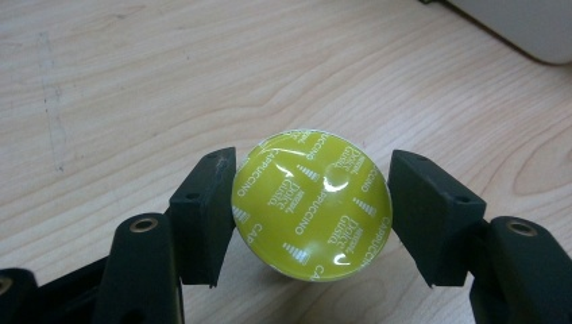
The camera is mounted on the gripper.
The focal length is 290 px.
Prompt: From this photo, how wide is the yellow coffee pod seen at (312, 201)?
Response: 46 mm.

